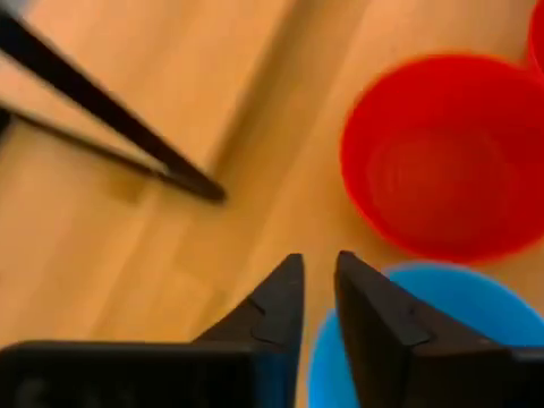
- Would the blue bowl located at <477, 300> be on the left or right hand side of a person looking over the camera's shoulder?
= right
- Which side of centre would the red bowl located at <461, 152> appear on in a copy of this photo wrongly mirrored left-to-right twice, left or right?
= right
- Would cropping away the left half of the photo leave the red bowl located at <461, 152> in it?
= yes
